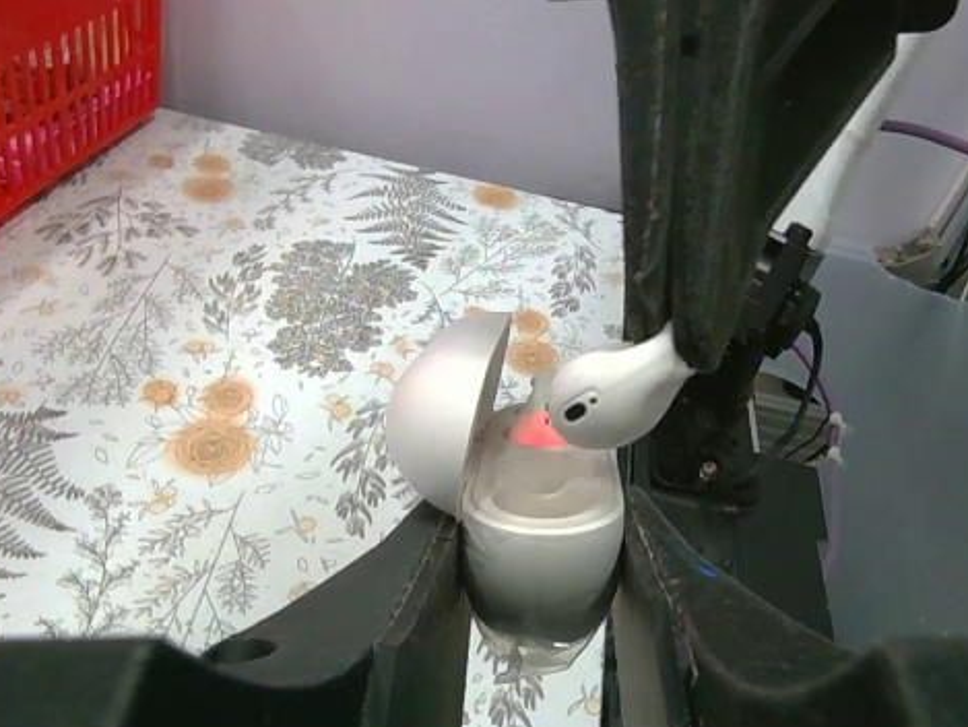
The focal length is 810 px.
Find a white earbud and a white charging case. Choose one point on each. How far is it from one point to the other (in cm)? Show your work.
White earbud: pixel (611, 395), depth: about 10.7 cm
White charging case: pixel (537, 507), depth: about 11.2 cm
Difference in the image plane: about 1.8 cm
Depth difference = 11.2 - 10.7 = 0.5 cm
Distance = sqrt(difference in the image plane^2 + depth difference^2) = sqrt(1.8^2 + 0.5^2) = 1.9 cm
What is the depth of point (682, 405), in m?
0.547
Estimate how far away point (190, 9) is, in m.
0.703
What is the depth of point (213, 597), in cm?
39.5
